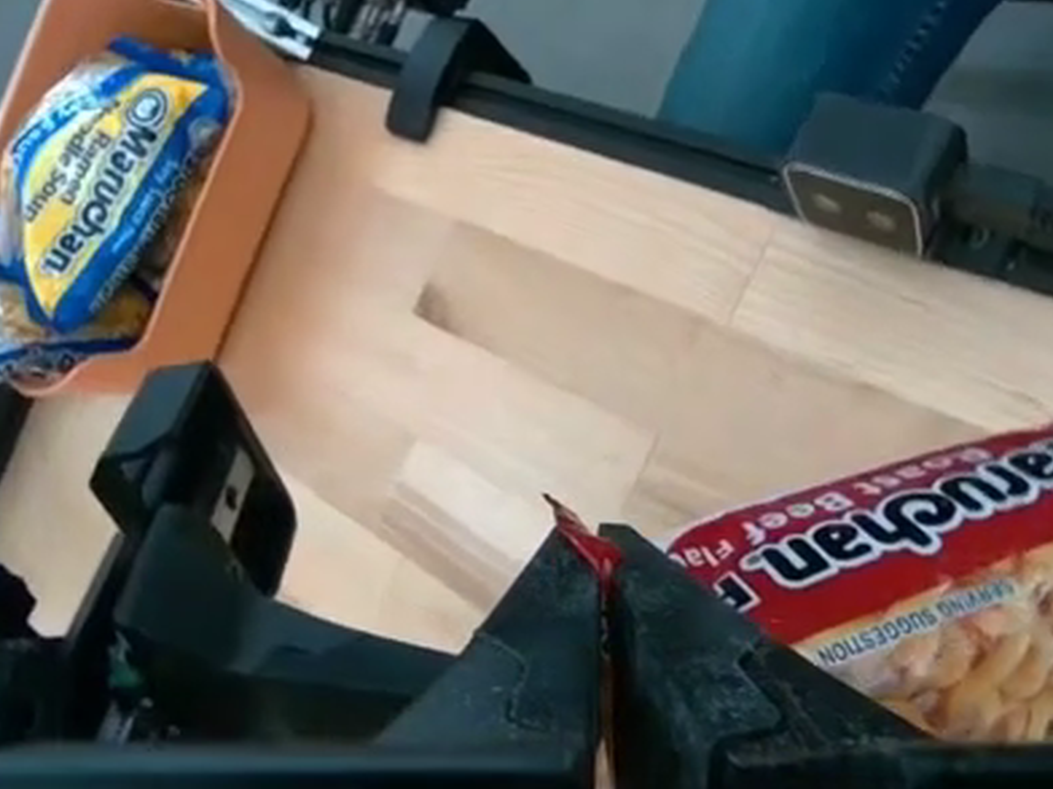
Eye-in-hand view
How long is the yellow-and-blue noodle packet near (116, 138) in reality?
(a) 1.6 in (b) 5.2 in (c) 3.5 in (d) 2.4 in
b
